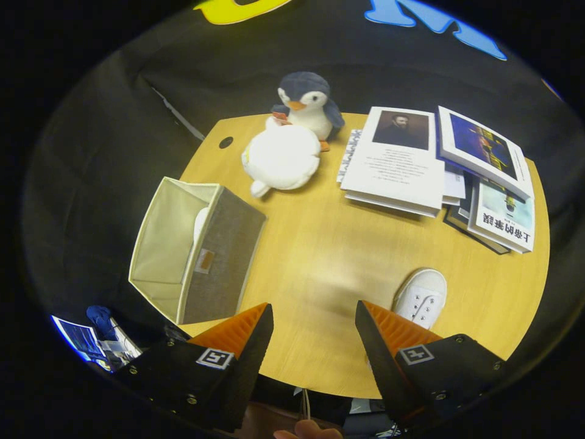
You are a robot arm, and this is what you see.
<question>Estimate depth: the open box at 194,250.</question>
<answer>0.252 m.</answer>
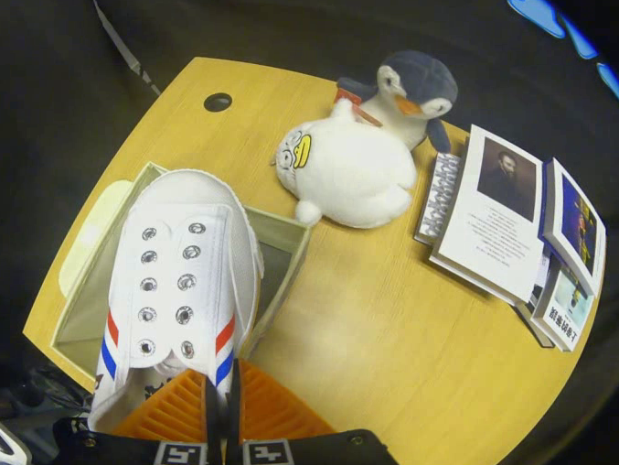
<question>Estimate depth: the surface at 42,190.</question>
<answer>0.596 m.</answer>
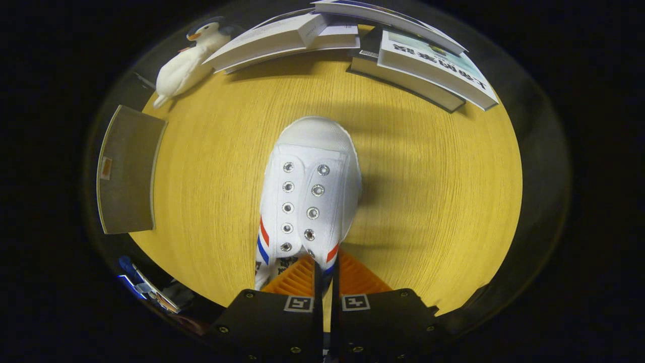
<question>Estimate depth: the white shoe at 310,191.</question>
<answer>0.118 m.</answer>
